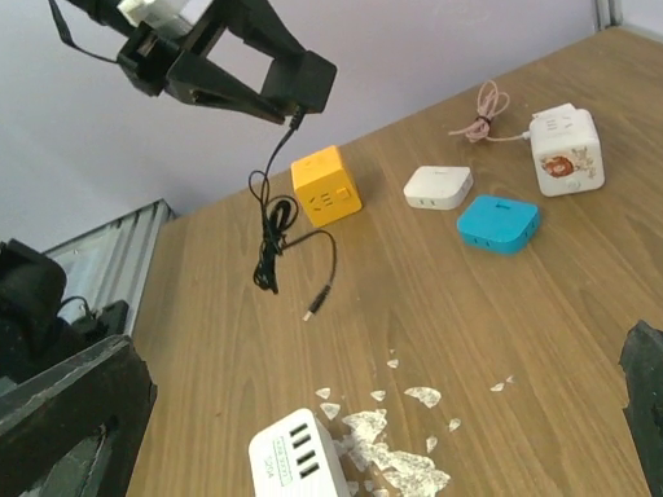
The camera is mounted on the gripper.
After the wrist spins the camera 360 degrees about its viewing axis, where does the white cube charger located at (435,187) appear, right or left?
right
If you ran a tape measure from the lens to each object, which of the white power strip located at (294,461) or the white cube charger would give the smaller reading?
the white power strip
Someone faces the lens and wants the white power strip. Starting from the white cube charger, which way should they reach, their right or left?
right
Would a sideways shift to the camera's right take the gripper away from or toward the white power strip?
away from
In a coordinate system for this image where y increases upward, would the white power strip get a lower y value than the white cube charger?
yes
